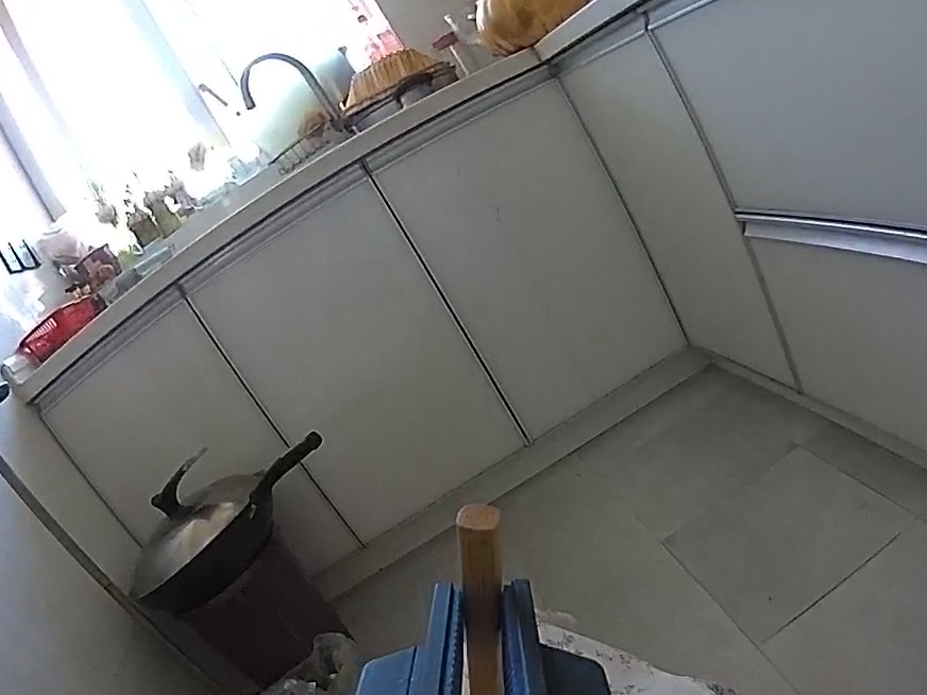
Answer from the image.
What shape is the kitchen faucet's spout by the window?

It curves over in an arch, like an upside-down U.

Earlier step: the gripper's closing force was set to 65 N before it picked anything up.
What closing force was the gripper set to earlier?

65 N

teleop here, will the white cabinets near (388, 315) fit between the pads at 0.6 m open?

Yes

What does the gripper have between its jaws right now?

A wooden stick or handle

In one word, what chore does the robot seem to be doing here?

Cleaning

